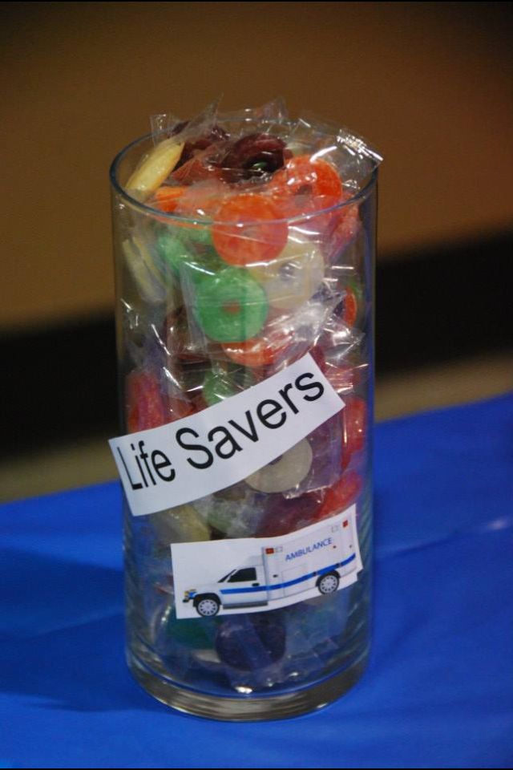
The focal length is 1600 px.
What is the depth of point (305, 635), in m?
0.510
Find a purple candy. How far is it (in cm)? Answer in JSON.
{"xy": [251, 641], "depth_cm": 49.8}
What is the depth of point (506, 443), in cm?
65.0
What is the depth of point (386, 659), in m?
0.530
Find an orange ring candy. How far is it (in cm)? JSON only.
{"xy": [248, 230], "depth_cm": 45.6}
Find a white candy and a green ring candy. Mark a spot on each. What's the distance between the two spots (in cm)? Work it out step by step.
White candy: at (292, 274), depth ≈ 46.1 cm
Green ring candy: at (231, 305), depth ≈ 46.1 cm
Difference across the image ≈ 2.0 cm
Depth difference = 46.1 - 46.1 = 0.0 cm
Distance = √(difference across the image² + depth difference²) = √(2.0² + 0.0²) = 2.0 cm
